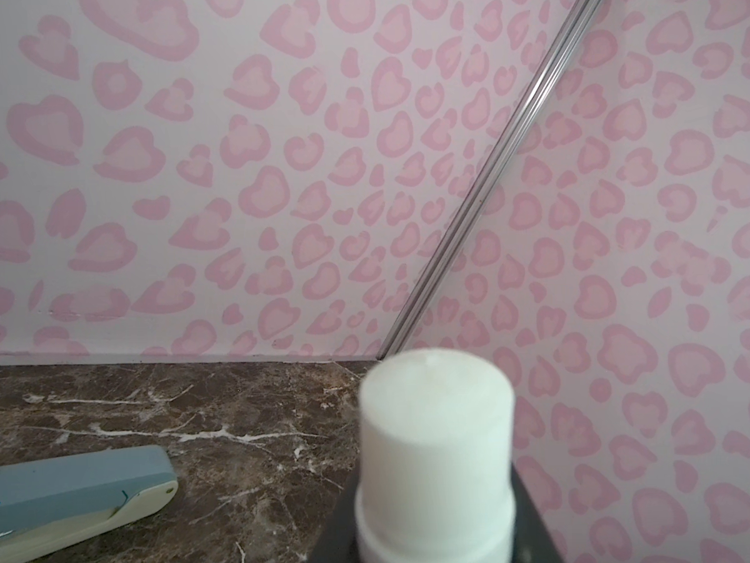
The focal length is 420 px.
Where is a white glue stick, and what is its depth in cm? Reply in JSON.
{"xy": [437, 398], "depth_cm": 5.9}
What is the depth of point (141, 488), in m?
0.37
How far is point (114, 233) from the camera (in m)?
0.49
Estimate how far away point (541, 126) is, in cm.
83.6
